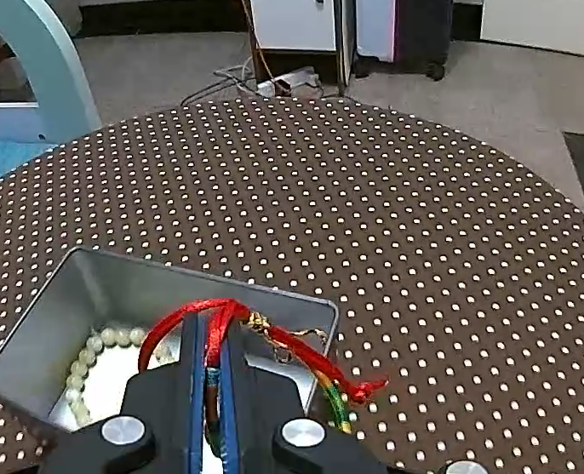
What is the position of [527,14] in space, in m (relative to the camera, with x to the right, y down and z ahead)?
(0.989, -0.864, 1.850)

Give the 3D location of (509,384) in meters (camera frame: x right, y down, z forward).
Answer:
(0.123, 0.082, 0.268)

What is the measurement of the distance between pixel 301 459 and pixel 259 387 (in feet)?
0.08

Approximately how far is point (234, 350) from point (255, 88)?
1.78 m

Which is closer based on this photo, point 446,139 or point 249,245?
point 249,245

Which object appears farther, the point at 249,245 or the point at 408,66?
the point at 408,66

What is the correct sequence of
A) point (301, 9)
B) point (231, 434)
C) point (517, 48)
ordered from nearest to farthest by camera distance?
point (231, 434)
point (301, 9)
point (517, 48)

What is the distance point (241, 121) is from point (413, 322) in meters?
0.24

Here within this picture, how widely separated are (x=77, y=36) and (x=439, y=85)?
1.72 metres

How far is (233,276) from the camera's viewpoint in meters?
0.33

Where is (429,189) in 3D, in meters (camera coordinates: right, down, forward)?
(0.101, -0.033, 0.375)

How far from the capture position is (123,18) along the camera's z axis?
7.429 ft

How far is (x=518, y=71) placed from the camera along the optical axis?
183.0 cm

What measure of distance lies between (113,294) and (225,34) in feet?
6.82

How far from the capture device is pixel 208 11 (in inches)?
85.04

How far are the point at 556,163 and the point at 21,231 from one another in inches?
59.81

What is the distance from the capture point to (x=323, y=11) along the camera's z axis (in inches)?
59.70

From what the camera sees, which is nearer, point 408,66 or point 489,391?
point 489,391

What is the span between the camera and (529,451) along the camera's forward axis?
0.786ft

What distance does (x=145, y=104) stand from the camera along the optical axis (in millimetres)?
1813

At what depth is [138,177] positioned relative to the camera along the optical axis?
1.329ft

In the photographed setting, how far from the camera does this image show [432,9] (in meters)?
1.59

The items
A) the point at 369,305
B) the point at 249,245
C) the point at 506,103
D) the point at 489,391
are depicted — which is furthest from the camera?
the point at 506,103
